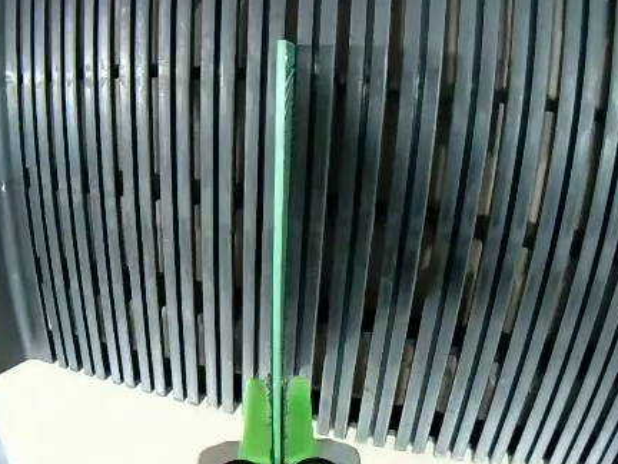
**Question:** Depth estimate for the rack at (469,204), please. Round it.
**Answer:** 16 cm

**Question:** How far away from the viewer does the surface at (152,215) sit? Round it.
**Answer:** 19 cm

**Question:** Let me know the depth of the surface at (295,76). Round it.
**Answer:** 16 cm

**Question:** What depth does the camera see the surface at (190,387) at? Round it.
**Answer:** 21 cm

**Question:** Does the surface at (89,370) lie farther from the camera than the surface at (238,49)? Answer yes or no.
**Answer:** yes

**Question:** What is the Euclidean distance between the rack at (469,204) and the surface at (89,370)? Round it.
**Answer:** 18 cm

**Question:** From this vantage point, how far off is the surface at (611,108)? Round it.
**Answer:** 13 cm

